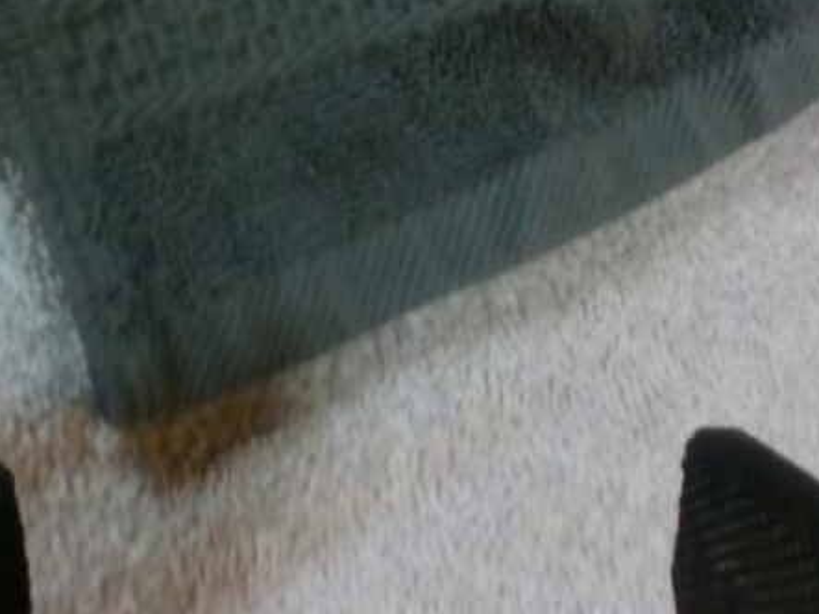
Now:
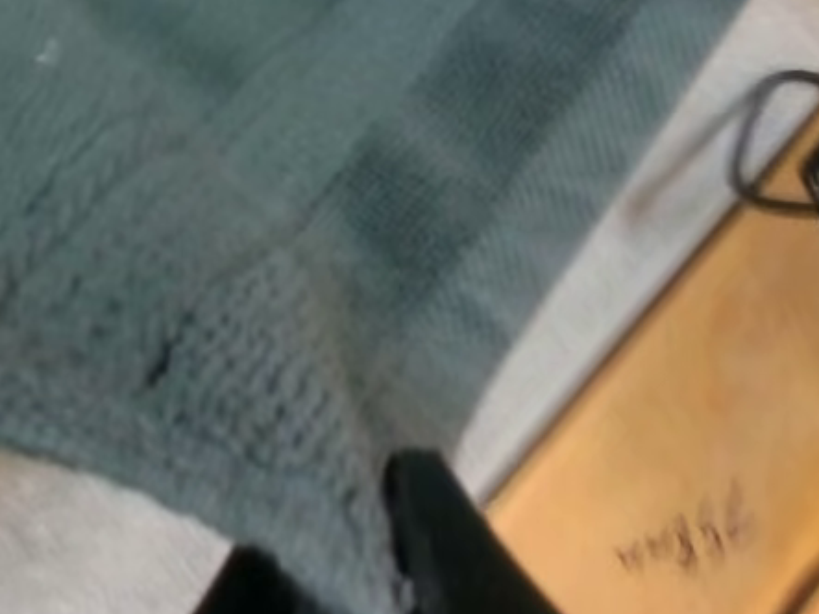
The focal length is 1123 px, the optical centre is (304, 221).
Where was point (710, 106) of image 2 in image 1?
out of view
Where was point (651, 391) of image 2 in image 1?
out of view
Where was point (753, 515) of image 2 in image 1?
out of view
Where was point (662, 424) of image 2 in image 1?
out of view
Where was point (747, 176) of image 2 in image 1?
out of view
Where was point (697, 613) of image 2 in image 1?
out of view
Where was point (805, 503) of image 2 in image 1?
out of view
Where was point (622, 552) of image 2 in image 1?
out of view
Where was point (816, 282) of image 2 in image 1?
out of view
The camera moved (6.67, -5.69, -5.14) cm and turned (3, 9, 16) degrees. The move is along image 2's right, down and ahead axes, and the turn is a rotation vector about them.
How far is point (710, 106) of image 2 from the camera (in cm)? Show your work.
Match in image 1: out of view, so can't triangulate
Depth: about 41.9 cm
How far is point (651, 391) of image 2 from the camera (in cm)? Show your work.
Match in image 1: out of view, so can't triangulate
Depth: about 37.9 cm
